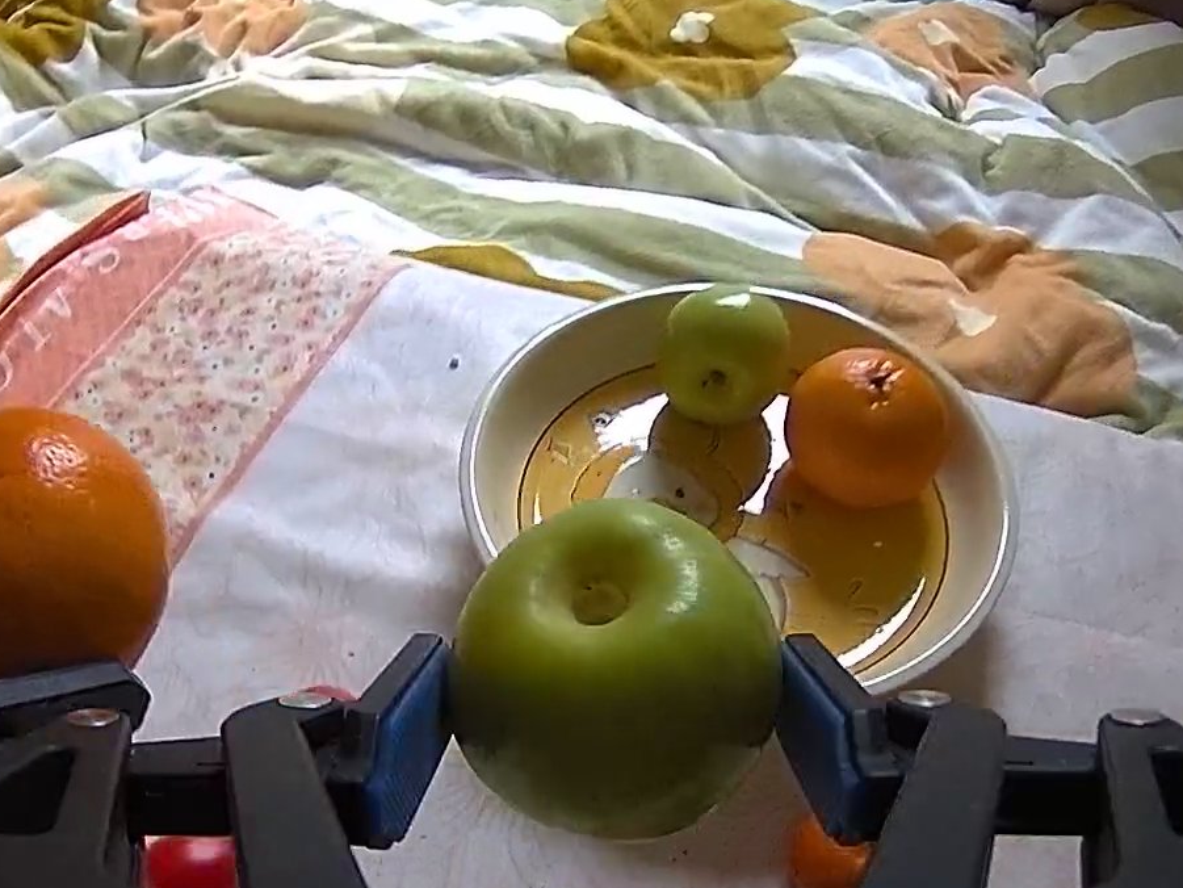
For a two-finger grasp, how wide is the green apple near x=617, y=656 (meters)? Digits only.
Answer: 0.043
